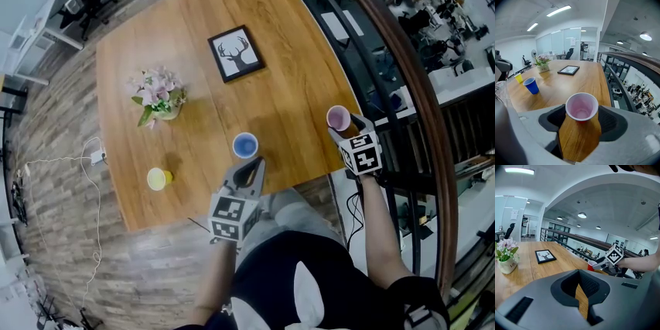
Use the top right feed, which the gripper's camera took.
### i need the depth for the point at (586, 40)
347.9 centimetres

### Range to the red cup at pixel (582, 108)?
12.1 centimetres

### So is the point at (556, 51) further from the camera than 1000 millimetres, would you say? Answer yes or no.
yes

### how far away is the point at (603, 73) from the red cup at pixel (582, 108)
44.0 centimetres

